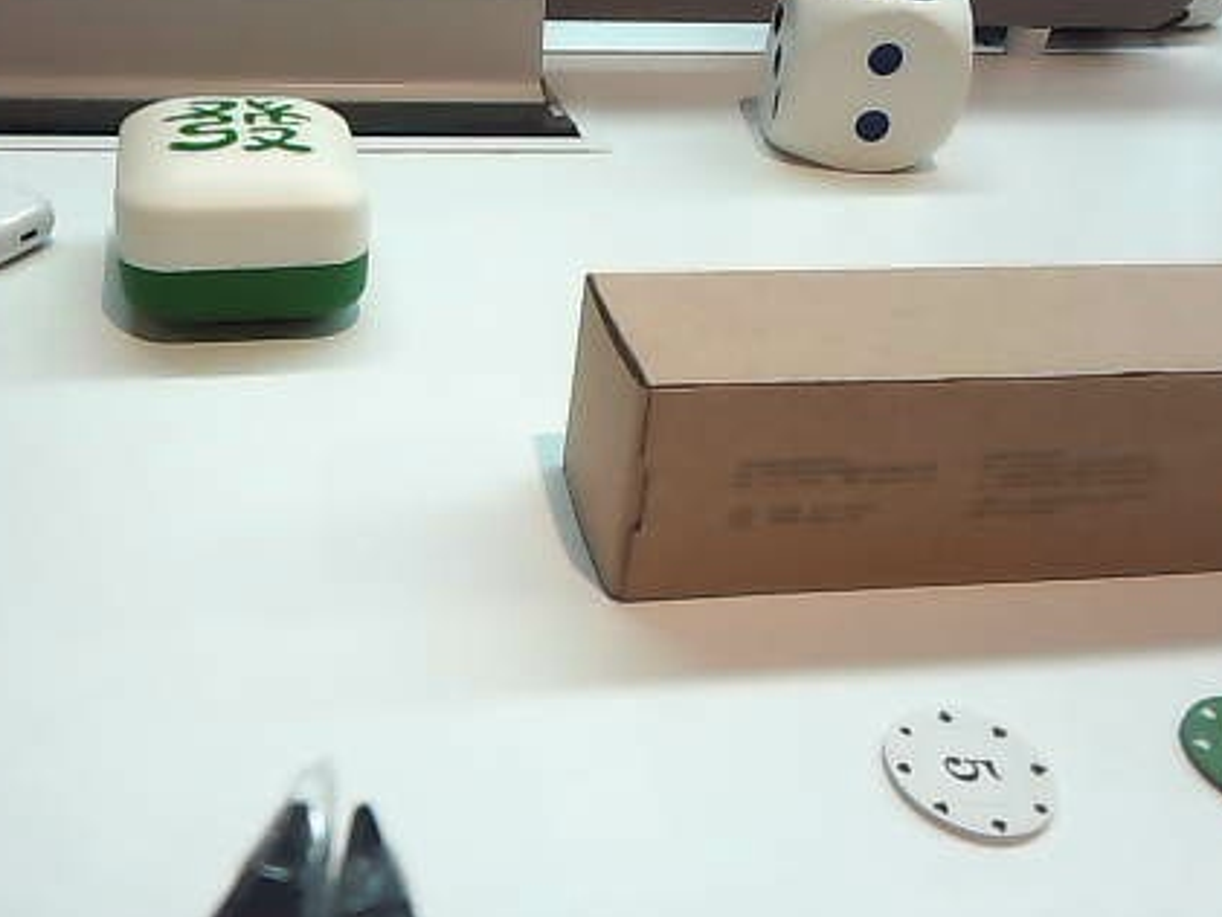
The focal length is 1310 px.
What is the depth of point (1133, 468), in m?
0.357
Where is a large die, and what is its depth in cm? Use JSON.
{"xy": [869, 39], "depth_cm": 60.3}
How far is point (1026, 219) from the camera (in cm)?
59.7
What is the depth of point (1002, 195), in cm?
61.6
